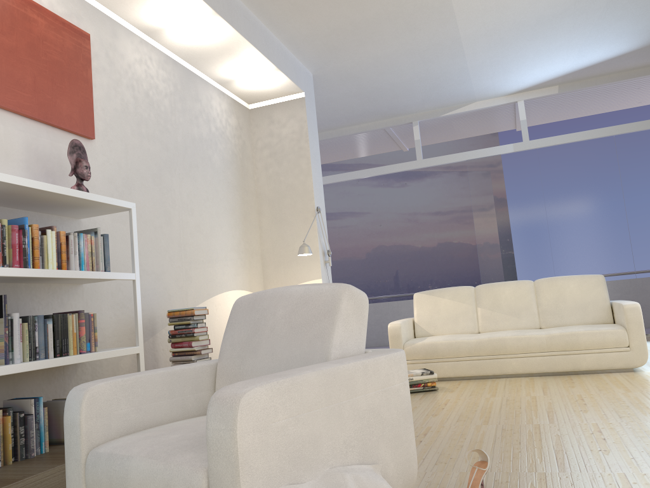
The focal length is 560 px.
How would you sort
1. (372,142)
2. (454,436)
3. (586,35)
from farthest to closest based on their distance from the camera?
(372,142) → (586,35) → (454,436)

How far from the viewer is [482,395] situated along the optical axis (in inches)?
167

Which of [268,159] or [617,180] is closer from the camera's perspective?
[268,159]

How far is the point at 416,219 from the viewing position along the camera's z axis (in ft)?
46.3

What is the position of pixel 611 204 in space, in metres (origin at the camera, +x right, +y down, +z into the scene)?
(3.91, -0.54, 7.67)

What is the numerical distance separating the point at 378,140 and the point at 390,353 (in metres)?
7.85

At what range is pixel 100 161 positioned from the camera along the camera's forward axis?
411 centimetres

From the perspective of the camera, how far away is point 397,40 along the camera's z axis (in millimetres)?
6150

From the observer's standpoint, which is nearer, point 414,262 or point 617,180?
point 617,180

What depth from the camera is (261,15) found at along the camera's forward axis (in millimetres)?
5379

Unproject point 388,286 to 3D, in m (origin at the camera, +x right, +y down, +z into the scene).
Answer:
(1.52, 1.03, 13.58)

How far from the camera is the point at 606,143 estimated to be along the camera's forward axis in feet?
25.4

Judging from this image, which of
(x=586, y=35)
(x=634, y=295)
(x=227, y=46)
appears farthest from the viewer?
(x=634, y=295)

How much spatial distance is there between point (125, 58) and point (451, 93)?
4.82 meters

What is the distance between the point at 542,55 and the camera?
6912mm

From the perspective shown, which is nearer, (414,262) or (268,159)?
(268,159)

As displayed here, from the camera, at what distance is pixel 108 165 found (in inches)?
165

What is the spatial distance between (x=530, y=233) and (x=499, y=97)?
6.71ft

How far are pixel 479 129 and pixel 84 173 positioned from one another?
7.37 meters

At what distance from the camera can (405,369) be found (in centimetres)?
207

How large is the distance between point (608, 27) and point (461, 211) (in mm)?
8466

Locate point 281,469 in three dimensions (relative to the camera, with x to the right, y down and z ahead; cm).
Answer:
(-12, 60, 150)

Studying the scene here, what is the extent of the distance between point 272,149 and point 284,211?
744 mm
